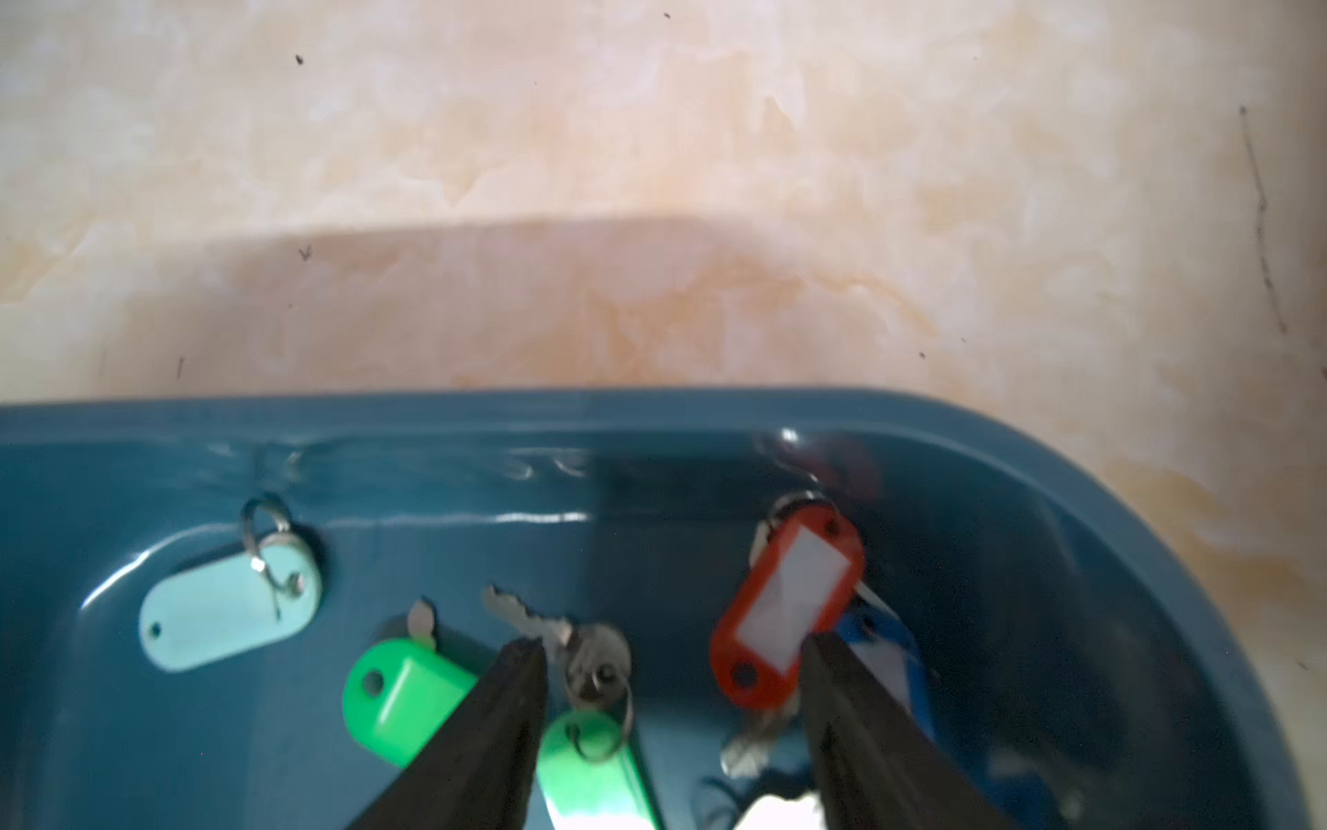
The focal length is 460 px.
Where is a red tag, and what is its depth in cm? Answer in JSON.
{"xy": [786, 611], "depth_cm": 11.2}
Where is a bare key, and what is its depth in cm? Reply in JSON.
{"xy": [567, 631], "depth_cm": 11.7}
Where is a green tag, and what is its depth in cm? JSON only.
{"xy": [583, 770], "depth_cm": 10.8}
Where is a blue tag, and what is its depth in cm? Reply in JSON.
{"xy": [883, 647], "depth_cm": 10.9}
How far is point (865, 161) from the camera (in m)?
0.141
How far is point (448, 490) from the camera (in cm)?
11.8
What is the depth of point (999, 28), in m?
0.146
